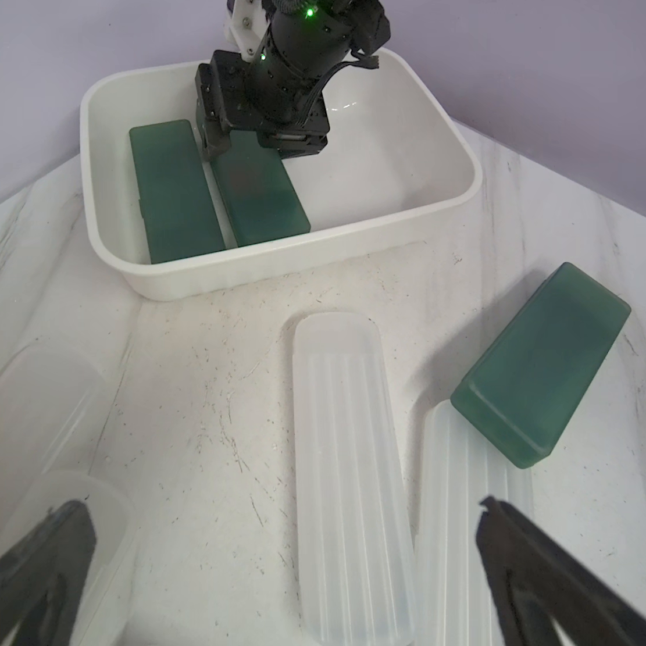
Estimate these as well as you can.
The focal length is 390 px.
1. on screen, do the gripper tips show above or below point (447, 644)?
above
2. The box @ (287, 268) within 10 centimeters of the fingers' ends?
no
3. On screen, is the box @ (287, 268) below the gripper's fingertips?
no
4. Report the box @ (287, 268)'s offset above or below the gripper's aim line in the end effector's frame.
down by 5.0 centimeters
